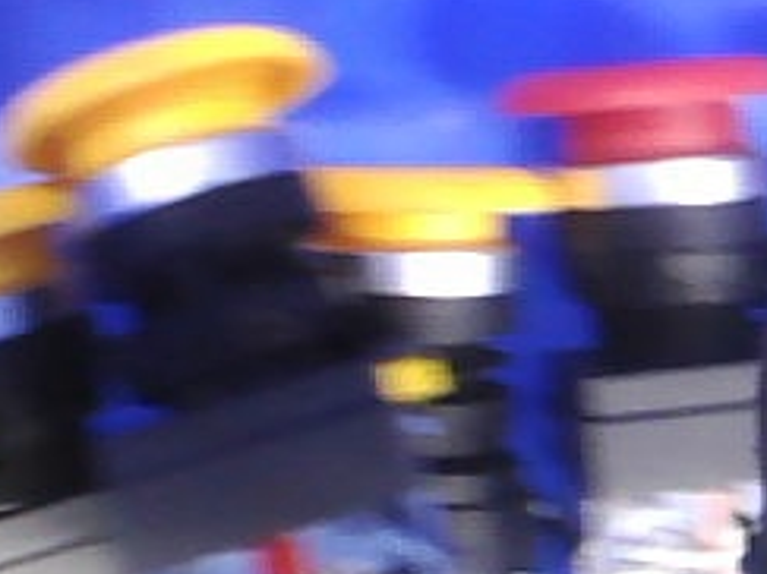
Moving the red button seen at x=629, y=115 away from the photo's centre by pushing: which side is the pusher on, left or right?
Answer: Left.
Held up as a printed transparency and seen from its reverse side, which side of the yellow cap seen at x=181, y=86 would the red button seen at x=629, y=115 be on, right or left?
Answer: Left.
